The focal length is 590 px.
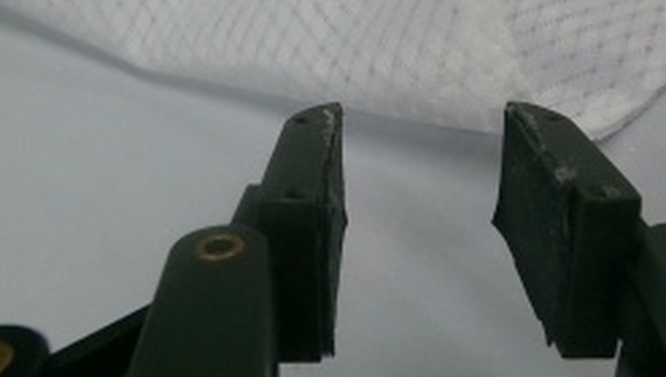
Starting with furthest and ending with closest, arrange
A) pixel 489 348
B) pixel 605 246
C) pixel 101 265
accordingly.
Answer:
pixel 101 265, pixel 489 348, pixel 605 246

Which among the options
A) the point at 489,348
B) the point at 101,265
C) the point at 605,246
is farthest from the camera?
the point at 101,265

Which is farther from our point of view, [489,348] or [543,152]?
[489,348]

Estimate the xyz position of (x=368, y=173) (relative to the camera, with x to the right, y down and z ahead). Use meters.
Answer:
(0.010, -0.004, 0.160)

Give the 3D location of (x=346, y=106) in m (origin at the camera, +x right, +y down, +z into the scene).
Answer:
(0.004, -0.024, 0.168)

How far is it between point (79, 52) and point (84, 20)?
1.1 cm

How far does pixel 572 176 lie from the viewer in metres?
0.075

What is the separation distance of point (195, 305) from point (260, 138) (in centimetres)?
11.1

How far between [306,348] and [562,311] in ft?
0.111

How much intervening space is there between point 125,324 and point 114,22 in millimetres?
151

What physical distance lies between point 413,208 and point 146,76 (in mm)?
98

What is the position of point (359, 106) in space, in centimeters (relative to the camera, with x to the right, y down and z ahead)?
(0.8, -2.3, 16.5)

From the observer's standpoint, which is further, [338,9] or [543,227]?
[338,9]

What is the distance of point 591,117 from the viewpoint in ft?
0.489

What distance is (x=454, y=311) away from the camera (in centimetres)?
14.1

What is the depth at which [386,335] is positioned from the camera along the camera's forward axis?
143 millimetres

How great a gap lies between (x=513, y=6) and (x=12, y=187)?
0.160 m

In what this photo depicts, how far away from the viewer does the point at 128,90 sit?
19.1cm

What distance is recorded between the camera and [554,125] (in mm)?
90

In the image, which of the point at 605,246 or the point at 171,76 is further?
the point at 171,76

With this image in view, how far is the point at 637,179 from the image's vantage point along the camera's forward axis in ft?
0.464

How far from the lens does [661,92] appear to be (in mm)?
148

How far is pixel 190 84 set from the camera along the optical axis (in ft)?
0.611
